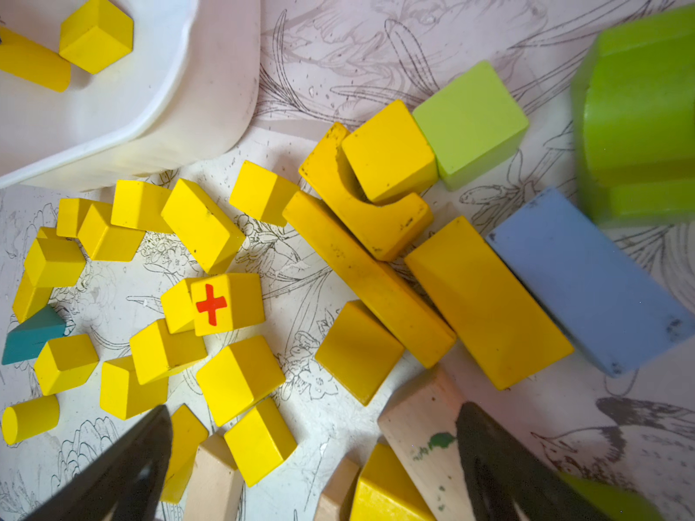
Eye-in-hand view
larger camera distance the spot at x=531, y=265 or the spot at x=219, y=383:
the spot at x=219, y=383
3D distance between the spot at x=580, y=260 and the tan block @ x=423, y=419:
79 millimetres
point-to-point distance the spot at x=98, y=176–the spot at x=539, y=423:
289 millimetres
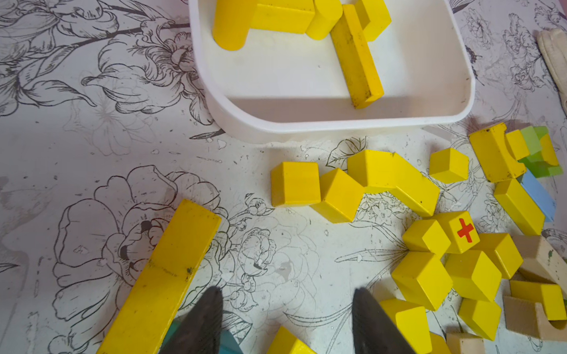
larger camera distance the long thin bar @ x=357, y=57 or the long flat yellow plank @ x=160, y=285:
the long thin bar
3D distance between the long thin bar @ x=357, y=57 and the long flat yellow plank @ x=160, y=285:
234 millimetres
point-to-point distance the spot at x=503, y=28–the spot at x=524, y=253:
331 millimetres
